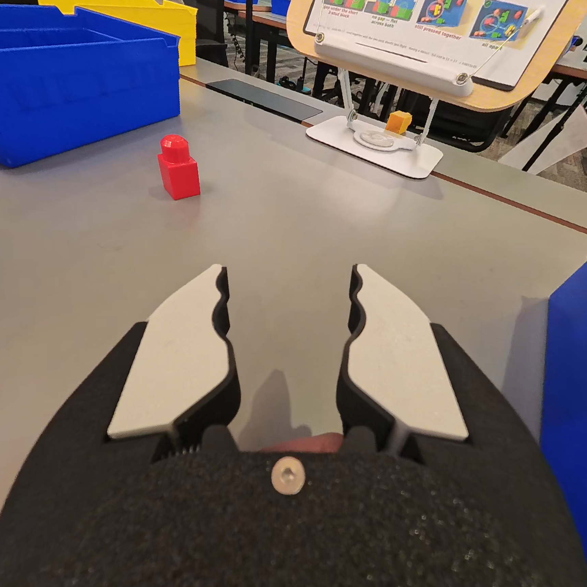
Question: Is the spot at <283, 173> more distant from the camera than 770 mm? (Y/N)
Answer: N

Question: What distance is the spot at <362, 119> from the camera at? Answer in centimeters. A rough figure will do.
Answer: It's about 59 cm away.

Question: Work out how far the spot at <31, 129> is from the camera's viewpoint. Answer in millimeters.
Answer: Roughly 294 mm from the viewpoint.

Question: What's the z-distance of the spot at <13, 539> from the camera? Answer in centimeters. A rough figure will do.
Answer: 5 cm, roughly.

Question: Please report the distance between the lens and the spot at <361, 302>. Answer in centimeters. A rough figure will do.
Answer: Somewhere near 10 cm.

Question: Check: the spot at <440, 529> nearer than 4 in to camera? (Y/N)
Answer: Y

